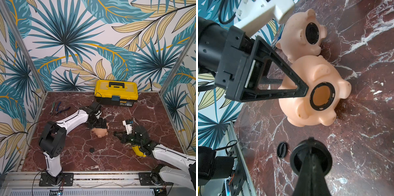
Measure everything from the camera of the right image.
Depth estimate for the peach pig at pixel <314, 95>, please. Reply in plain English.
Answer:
The camera sees the peach pig at pixel <314, 95> at a depth of 6.3 inches.
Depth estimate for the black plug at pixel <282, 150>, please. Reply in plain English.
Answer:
The camera sees the black plug at pixel <282, 150> at a depth of 11.1 inches.
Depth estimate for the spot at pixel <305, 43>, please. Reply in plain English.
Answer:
The camera sees the spot at pixel <305, 43> at a depth of 10.0 inches.
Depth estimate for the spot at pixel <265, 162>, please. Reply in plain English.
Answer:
The camera sees the spot at pixel <265, 162> at a depth of 12.8 inches.
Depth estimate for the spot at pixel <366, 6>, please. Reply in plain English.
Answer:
The camera sees the spot at pixel <366, 6> at a depth of 9.1 inches.
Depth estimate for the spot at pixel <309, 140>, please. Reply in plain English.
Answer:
The camera sees the spot at pixel <309, 140> at a depth of 3.7 inches.
